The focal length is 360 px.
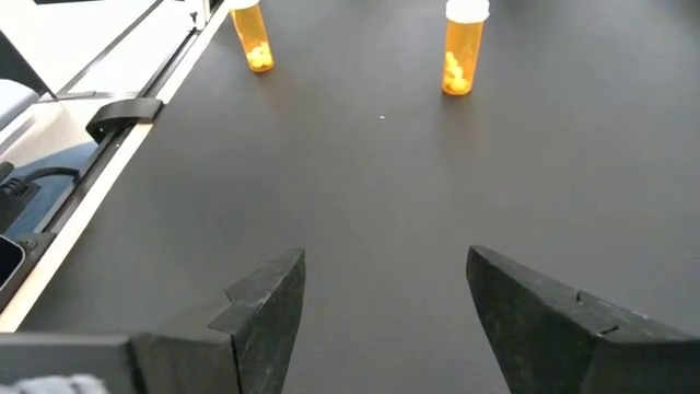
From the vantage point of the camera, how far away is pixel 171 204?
0.725 ft

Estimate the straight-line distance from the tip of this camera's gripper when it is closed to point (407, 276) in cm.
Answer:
7.3

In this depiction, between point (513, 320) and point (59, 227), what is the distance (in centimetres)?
26.1

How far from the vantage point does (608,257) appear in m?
0.173

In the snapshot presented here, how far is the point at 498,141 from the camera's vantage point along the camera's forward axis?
232 mm

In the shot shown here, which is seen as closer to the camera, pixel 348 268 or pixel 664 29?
pixel 348 268

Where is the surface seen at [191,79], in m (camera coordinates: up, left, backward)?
(0.107, 0.143, -0.316)

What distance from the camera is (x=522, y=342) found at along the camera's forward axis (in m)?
0.078

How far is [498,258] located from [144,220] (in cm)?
20.5

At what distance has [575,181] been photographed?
205 mm

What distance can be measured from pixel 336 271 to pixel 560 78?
230 mm

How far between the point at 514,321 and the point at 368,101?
0.717 ft

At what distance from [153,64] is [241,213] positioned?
228mm

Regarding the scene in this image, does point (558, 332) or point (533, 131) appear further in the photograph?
point (533, 131)

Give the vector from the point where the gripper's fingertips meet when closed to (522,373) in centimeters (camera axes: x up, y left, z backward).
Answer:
(-2.0, -2.7, 3.1)

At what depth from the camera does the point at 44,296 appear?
18.7 centimetres

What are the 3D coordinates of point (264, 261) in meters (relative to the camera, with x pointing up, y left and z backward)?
(-0.033, 0.047, -0.189)

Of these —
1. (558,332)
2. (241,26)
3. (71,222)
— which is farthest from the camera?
(241,26)

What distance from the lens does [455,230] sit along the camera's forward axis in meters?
0.191

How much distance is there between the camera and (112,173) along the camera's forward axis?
0.806 feet

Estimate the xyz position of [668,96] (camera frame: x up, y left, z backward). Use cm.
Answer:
(7.1, -22.2, -24.5)

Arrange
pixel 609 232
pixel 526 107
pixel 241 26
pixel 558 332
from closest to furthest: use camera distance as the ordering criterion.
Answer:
pixel 558 332 → pixel 609 232 → pixel 526 107 → pixel 241 26

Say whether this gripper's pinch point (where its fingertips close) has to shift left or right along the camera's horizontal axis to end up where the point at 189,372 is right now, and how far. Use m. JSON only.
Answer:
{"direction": "left", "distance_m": 0.031}

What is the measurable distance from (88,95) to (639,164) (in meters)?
2.404

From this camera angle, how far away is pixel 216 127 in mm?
267

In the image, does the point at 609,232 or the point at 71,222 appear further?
the point at 71,222

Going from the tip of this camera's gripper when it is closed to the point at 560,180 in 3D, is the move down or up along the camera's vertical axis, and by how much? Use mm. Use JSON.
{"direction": "up", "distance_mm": 29}
